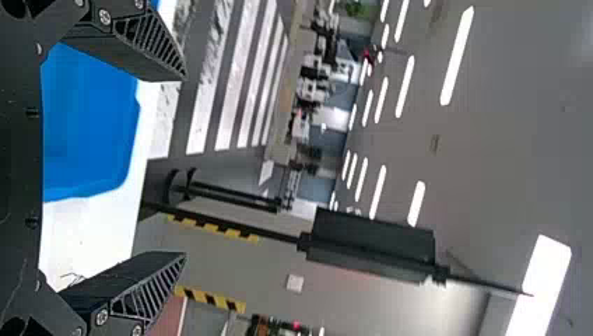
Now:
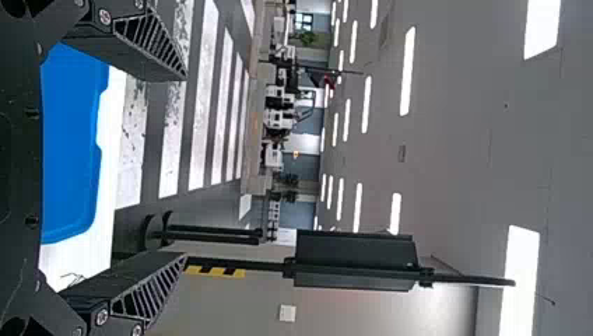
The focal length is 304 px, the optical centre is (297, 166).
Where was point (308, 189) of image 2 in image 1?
[330, 164]
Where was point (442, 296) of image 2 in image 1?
[453, 294]
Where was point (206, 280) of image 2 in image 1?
[221, 240]
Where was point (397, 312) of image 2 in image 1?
[405, 301]
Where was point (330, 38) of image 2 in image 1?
[377, 11]
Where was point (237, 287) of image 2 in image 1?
[249, 251]
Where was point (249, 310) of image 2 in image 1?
[259, 274]
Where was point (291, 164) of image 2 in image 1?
[317, 137]
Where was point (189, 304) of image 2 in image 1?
[203, 259]
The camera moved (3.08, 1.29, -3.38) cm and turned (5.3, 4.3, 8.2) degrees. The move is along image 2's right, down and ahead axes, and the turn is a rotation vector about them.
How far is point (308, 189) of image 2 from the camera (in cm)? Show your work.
Match in image 1: (330, 164)
Lens distortion: small
Corrected for the turn = (330, 164) rotated by (-5.3, -4.3, -8.2) degrees = (309, 189)
Shift in x = 309 - 308 = 1 px, too small to triangulate
Depth ≈ 1035.8 cm
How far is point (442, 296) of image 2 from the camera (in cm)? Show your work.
Match in image 1: (453, 294)
Lens distortion: small
Corrected for the turn = (453, 294) rotated by (-5.3, -4.3, -8.2) degrees = (449, 300)
Shift in x = 449 - 442 = 7 px, too small to triangulate
Depth ≈ 244.1 cm
